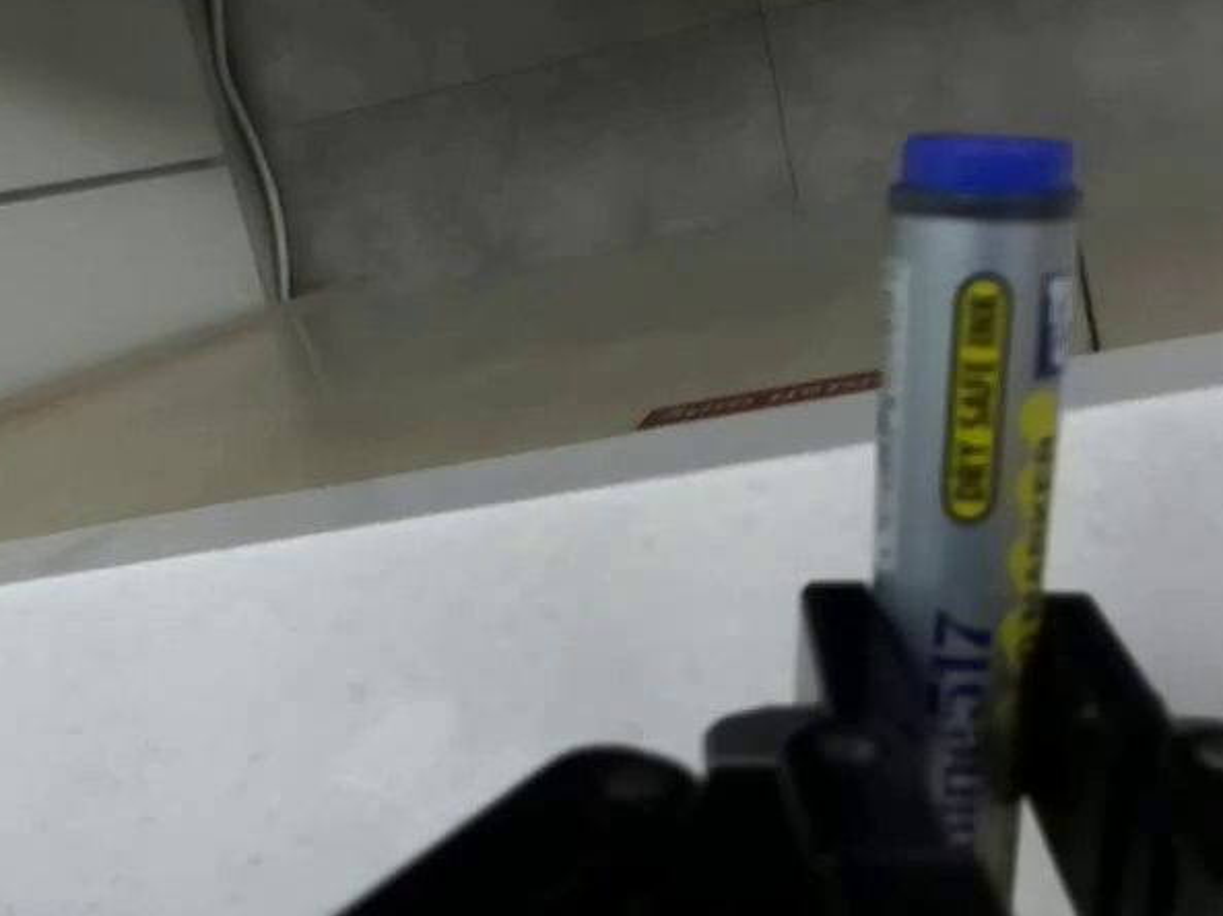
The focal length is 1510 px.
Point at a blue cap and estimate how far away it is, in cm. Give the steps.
Location: (955, 161)
Edge pixels: (902, 165), (1073, 165)
Size in pixels = 1073 - 902 = 171 px
Actual size ≈ 1.6 cm
Distance from the camera = focal length * actual size / size in pixels = 1510 * 1.6 / 171 = 14.1 cm
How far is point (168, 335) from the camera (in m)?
1.03
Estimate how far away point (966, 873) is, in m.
0.10
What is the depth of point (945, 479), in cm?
15.1
